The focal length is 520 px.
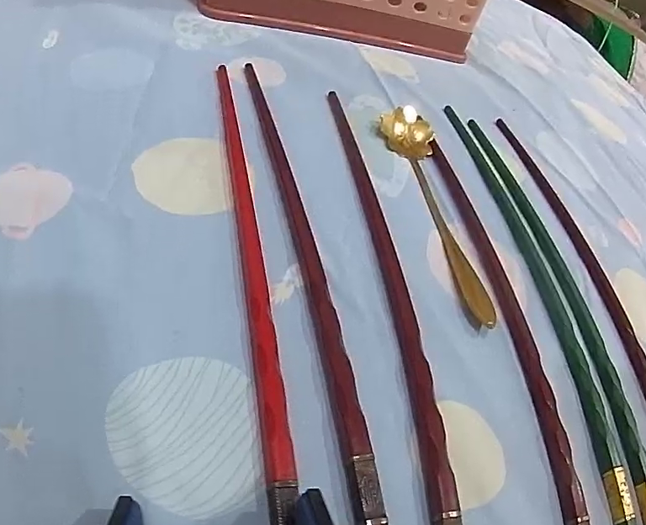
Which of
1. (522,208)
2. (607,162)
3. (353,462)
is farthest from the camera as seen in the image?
(607,162)

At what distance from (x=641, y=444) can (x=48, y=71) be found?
312mm

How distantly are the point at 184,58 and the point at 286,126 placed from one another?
0.236ft

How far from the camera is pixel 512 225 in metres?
0.226

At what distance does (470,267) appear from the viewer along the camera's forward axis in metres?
0.199

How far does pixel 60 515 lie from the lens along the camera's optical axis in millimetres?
104

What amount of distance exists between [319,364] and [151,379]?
0.164ft

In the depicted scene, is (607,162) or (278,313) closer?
(278,313)

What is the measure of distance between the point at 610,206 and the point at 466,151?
4.02 inches

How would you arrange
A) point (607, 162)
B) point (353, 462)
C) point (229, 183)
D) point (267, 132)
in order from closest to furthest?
point (353, 462) < point (229, 183) < point (267, 132) < point (607, 162)

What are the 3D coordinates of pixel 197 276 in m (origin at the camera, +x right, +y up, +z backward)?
(-0.040, -0.004, -0.162)

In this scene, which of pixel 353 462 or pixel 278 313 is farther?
pixel 278 313

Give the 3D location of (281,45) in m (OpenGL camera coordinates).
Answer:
(-0.018, 0.124, -0.277)

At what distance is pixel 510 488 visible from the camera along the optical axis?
0.146 m

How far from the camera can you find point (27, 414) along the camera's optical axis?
0.118 meters

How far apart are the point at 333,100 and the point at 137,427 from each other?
184mm

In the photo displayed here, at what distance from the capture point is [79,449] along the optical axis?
0.117m

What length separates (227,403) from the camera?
13.8 centimetres

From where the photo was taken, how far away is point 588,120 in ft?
1.157

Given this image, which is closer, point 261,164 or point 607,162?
point 261,164

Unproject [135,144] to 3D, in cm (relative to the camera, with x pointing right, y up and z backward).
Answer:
(-7.2, 5.0, -19.6)

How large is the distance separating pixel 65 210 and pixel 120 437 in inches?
3.43

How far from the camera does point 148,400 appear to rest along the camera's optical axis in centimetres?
13.1
